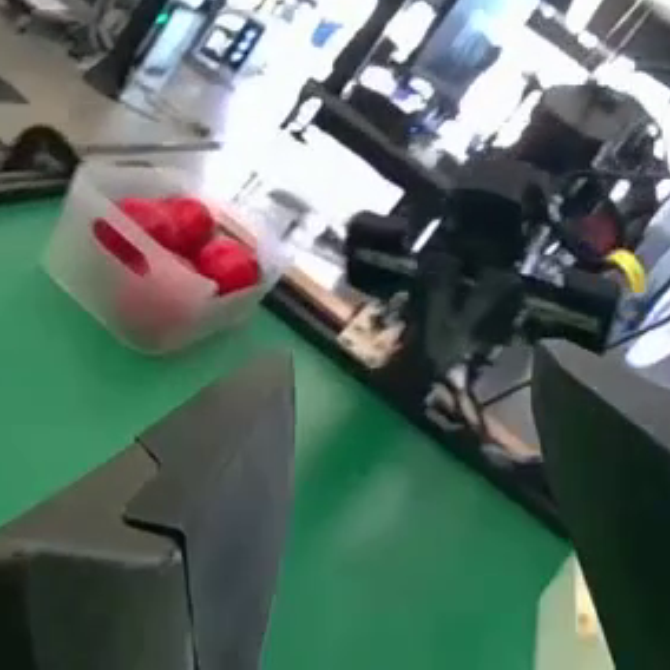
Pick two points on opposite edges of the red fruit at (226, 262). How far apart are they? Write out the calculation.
Actual size ≈ 5.1 cm
Edges: (208, 242), (247, 286)
Size in the image = √((247 - 208)² + (286 - 242)²) = 59 px
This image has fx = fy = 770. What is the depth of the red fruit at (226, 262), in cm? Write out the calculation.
Distance from the camera = focal length × actual size / size in the image = 770 × 5.1 / 59 = 66.6 cm
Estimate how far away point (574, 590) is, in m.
0.544
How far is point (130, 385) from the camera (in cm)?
53.1
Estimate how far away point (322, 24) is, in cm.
457.8
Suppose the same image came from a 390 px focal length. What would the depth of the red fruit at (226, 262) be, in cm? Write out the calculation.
Distance from the camera = focal length × actual size / size in the image = 390 × 5.1 / 59 = 33.7 cm
